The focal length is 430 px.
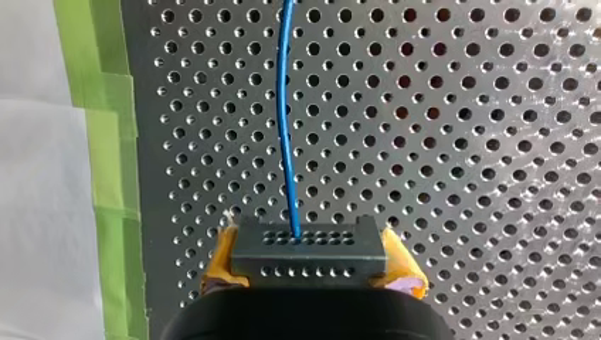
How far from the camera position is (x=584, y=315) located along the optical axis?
31.5 cm

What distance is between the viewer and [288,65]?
28.8 cm

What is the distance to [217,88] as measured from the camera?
0.301 meters

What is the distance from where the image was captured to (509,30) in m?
0.261

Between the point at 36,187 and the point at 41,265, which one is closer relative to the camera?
the point at 36,187

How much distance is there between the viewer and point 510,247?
1.003 feet

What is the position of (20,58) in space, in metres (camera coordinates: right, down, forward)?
(-0.210, -0.092, 0.318)

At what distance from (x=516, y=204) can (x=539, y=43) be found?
0.350ft

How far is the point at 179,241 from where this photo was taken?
0.352 metres

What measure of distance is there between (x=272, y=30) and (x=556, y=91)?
0.606 ft

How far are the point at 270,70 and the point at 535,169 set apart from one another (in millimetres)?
190

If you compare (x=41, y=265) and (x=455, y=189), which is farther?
(x=41, y=265)

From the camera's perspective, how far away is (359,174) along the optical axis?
306mm

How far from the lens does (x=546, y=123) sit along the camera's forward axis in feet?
0.904

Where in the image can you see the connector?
(309, 248)

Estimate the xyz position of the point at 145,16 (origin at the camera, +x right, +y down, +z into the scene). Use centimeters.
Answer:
(-10.7, -11.3, 29.3)

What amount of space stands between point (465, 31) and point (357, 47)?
6.6cm

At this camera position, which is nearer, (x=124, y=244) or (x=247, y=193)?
(x=247, y=193)
